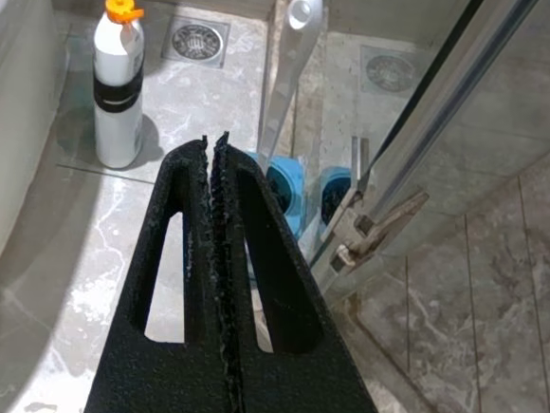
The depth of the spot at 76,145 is 747 mm.
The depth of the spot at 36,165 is 701 mm.
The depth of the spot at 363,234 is 453 mm.
